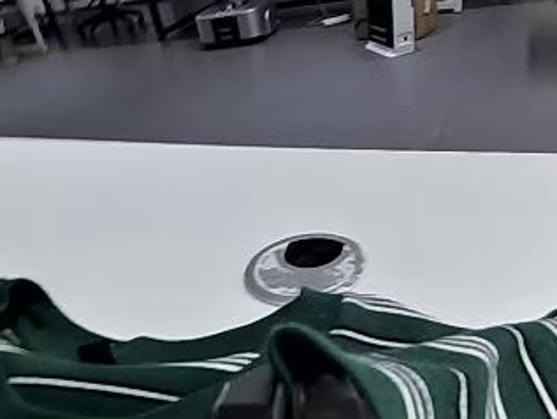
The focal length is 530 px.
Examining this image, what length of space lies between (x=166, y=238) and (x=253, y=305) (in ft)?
0.323

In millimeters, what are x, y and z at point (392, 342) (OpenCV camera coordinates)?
(42, 48, 187)

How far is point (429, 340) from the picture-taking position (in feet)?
0.596

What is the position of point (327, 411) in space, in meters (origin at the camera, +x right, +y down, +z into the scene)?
(0.007, 0.027, 0.068)

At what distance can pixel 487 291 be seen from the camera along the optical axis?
221 millimetres

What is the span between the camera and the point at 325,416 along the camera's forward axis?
0.067m

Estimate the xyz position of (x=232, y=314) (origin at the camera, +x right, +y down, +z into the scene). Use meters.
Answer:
(-0.021, 0.048, 0.240)

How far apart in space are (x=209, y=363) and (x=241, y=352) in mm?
13

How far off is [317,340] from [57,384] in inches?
5.84

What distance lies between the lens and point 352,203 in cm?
30.9

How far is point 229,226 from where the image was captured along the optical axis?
316mm

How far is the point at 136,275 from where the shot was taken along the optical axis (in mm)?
292

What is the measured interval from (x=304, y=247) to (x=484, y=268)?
0.091 m

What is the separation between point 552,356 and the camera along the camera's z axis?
15.5 cm

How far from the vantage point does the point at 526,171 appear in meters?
0.305

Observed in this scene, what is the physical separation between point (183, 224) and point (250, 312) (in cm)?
10.8

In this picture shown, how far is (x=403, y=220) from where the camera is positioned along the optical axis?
28.4 cm
